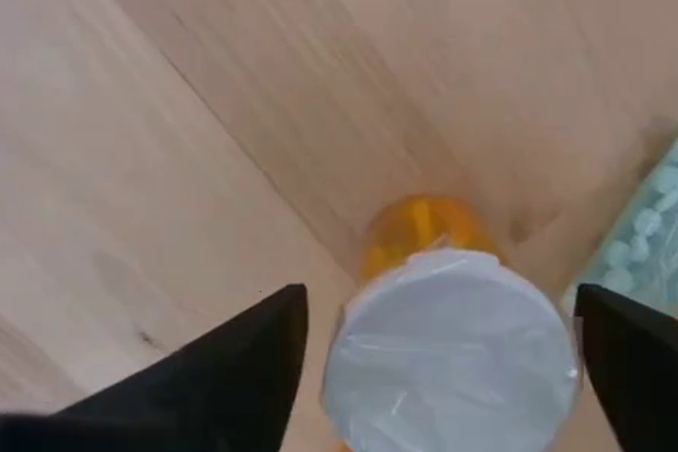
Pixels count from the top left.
Operator: From the wrist camera's point of view, how high or low is the white cap relative to the gripper's aim in cm?
Robot: down: 0.1 centimetres
Operator: Quick one: lateral offset from the jaws to the white cap in cm?
Robot: left: 0.3 centimetres
Operator: what is distance of the white cap to the camera
A. 8.7 centimetres
B. 13.8 centimetres
Robot: A.
